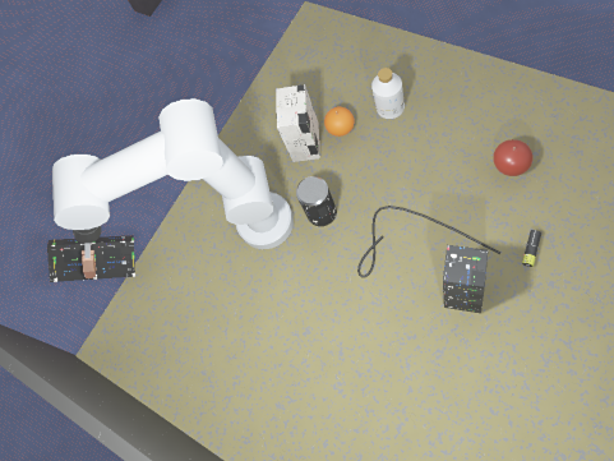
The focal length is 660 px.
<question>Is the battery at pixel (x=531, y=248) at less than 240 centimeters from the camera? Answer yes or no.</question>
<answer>Yes</answer>
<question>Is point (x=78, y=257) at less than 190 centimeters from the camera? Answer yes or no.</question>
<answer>Yes</answer>
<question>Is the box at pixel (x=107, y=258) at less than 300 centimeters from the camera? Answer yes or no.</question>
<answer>Yes</answer>
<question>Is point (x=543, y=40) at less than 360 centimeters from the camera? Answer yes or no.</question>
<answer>Yes</answer>
